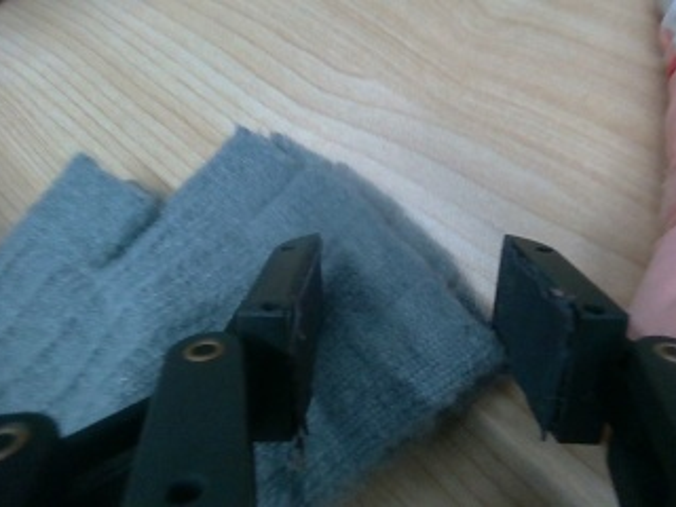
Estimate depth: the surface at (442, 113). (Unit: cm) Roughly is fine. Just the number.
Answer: 14
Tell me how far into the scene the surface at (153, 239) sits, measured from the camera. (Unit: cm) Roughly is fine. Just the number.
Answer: 11
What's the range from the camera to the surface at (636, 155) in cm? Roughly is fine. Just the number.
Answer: 12
